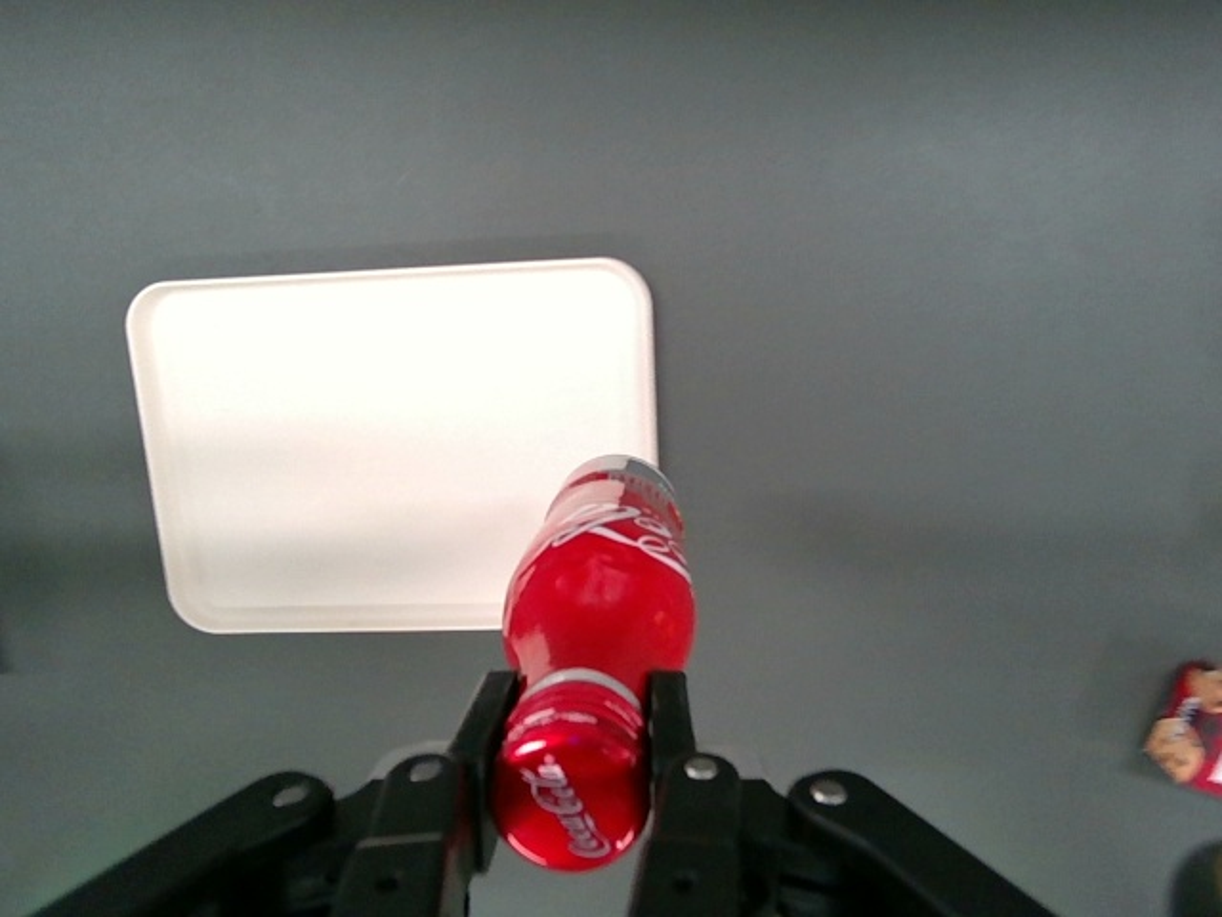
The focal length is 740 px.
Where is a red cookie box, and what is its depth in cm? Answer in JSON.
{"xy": [1186, 725], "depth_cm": 53.1}
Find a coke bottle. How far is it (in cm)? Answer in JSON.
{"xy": [598, 612], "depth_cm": 16.9}
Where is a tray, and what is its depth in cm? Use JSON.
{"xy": [382, 442], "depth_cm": 54.5}
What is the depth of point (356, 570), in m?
0.562
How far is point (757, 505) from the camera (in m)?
0.541
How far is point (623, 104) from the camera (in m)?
0.500
